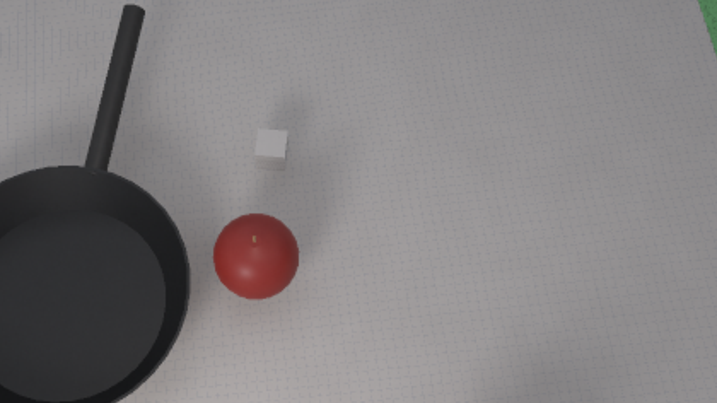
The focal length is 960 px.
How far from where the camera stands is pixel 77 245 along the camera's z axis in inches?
34.70

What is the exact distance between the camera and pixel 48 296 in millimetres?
859

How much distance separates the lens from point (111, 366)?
32.91 inches

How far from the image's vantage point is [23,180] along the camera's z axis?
0.865 meters

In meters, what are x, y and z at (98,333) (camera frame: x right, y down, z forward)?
(-0.236, 0.120, 0.847)

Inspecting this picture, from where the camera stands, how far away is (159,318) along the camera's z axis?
857mm

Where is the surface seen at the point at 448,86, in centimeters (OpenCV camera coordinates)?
(8.8, -11.5, 98.1)

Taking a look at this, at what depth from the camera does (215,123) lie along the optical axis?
0.948 metres

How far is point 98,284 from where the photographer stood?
0.867 meters

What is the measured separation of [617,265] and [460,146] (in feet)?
0.598

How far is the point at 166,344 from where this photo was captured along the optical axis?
32.10 inches

